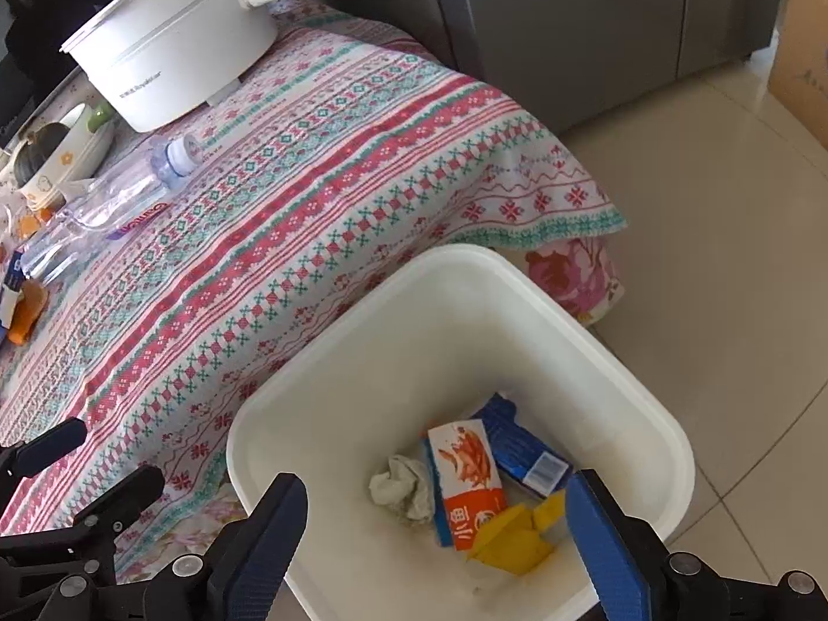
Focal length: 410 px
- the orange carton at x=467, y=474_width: 56 millimeters
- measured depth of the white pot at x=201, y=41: 272 millimeters
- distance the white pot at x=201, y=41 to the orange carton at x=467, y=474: 518 millimeters
